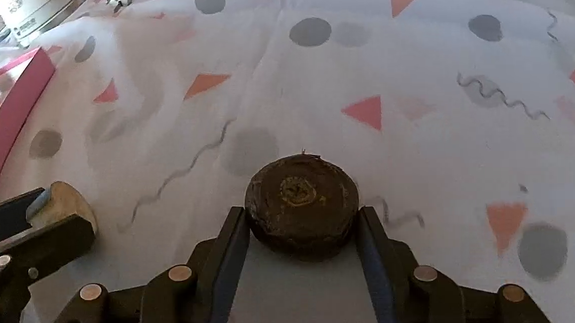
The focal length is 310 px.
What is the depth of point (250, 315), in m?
0.104
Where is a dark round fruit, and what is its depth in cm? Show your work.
Pixel: (301, 201)
Opposite edges: (248, 186), (352, 222)
Size in pixels = √((352 − 248)² + (222 − 186)²) = 110 px
Actual size ≈ 4.1 cm
Depth = focal length × actual size ÷ size in pixels = 310 × 4.1 ÷ 110 = 11.6 cm
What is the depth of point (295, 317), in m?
0.103
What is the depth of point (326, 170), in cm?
11.7
